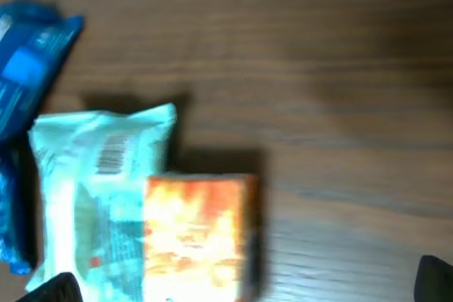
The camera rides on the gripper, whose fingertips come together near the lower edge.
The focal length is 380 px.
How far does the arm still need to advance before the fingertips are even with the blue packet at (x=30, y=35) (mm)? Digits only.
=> 161
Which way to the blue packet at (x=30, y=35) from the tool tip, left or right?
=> left
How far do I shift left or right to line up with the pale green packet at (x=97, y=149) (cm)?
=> 7.1 left
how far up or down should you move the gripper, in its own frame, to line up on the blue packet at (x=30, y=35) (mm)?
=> 46 up
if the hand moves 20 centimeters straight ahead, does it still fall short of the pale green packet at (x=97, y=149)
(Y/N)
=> N.
